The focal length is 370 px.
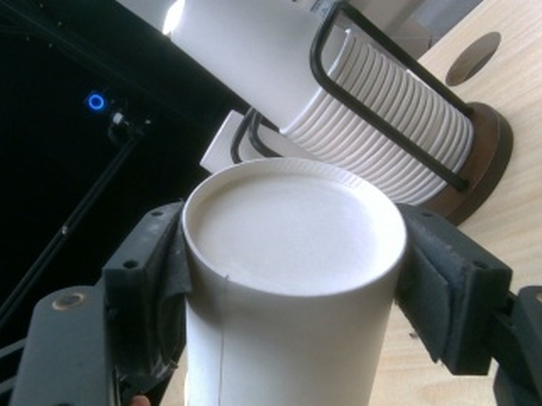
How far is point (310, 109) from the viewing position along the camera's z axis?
20.8cm

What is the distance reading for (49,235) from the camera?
126.0 centimetres

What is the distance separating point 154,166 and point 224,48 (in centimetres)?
133.5

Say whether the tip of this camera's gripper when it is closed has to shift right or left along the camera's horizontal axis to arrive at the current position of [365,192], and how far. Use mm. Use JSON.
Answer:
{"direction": "right", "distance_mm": 22}

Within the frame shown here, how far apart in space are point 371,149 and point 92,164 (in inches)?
54.10

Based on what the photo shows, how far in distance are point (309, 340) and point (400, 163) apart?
0.171m

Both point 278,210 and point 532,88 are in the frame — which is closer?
point 278,210

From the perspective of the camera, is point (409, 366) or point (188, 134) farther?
point (188, 134)

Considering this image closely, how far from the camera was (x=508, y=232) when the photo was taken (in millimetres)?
187

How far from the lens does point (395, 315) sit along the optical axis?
0.746ft

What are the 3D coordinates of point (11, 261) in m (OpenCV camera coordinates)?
(-0.884, 0.199, 1.197)

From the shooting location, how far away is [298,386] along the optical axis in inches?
3.20

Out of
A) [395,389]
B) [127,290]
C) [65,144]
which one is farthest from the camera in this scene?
[65,144]

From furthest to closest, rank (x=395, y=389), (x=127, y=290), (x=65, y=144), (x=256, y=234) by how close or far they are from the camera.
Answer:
(x=65, y=144)
(x=395, y=389)
(x=256, y=234)
(x=127, y=290)

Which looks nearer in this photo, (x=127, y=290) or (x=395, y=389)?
(x=127, y=290)

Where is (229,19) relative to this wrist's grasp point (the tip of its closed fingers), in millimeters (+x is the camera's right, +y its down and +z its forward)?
(-26, -107, 83)

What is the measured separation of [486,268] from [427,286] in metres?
0.014

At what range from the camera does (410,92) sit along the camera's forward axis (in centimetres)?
22.0

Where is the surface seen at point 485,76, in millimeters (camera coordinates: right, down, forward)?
(155, -92, 274)

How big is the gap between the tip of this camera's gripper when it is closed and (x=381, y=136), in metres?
0.127

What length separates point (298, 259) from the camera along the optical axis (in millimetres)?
82

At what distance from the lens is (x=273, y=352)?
0.254 feet

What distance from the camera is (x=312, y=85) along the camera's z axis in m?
0.204

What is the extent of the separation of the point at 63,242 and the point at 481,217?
53.53 inches

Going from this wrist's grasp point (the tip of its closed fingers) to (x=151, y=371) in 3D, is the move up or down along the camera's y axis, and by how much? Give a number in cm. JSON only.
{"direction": "down", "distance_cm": 2.4}

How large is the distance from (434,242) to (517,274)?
0.393 ft

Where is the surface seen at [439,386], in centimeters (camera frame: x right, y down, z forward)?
(7.9, 8.7, 17.6)
